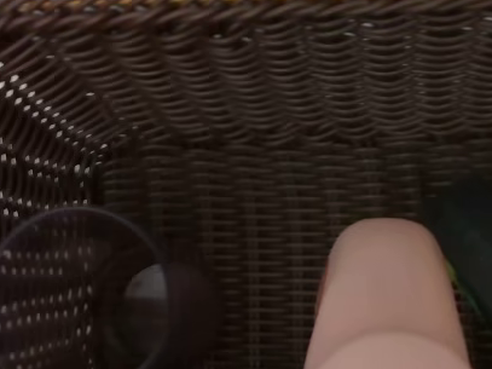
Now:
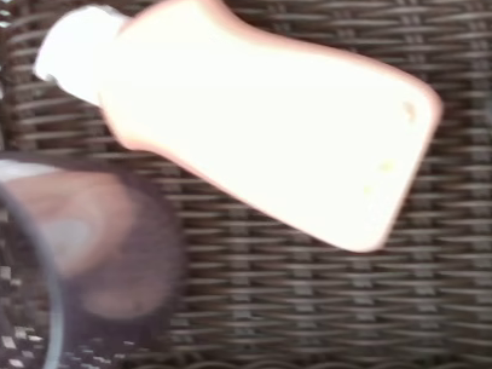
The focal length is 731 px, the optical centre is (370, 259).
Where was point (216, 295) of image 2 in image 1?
[232, 349]
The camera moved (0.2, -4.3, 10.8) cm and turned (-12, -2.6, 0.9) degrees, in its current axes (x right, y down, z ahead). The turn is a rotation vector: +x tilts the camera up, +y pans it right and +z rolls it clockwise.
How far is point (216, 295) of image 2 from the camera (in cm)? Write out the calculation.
Same point in image 1: (232, 349)
Lens distortion: small
Corrected for the turn = (232, 349) rotated by (12, 2.6, -0.9) degrees = (267, 197)
Shift in y = 197 - 295 = -98 px
Pixels from centre = 197 - 259 = -62 px
Depth = (focal length * move down - pixels from centre * move ahead) / shift = (731 * (-4.3) - (-62) * 10.8) / (-98) = (-3143.3 - (-669.6)) / (-98) = -2473.7 / (-98) = 25.2 cm
